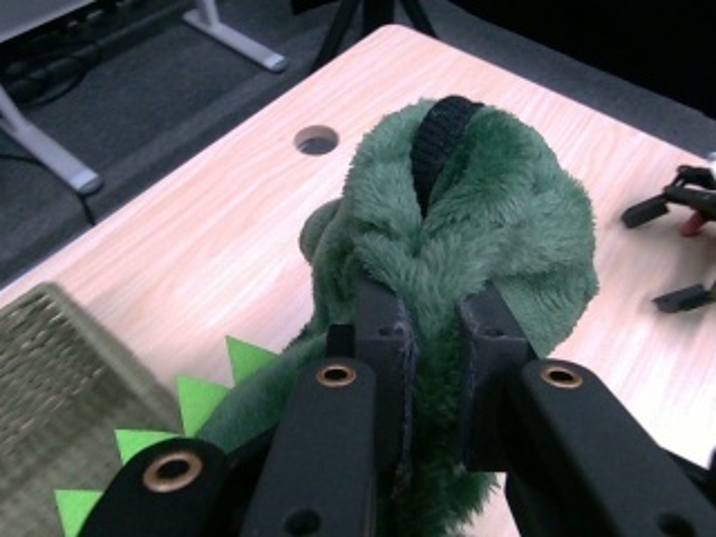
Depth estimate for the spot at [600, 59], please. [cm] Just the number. 138.3
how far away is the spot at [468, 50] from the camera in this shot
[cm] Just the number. 156.8
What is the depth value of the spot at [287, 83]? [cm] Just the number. 165.7
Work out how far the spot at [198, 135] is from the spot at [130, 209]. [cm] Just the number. 111.8
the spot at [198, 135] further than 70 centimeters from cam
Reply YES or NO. YES
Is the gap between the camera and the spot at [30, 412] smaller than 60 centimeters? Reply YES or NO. YES
